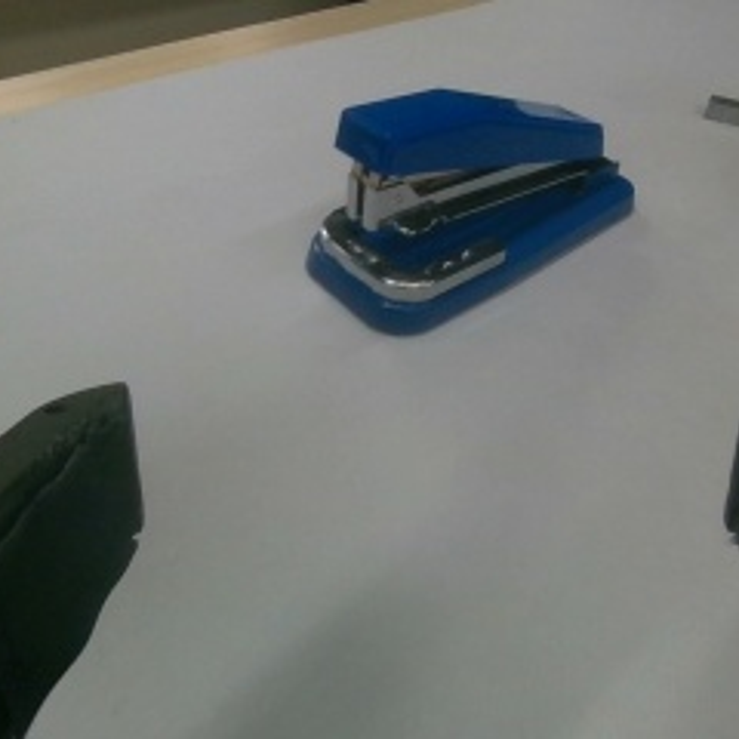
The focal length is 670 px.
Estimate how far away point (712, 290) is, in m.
0.24
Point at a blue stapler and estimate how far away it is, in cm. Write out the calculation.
Position in the image: (488, 186)
Edges: (308, 261), (576, 117)
Size in the image = √((576 − 308)² + (261 − 117)²) = 304 px
Physical size ≈ 10.7 cm
Depth = focal length × physical size ÷ size in the image = 670 × 10.7 ÷ 304 = 23.6 cm
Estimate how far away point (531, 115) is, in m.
0.22
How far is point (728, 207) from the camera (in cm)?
27.8
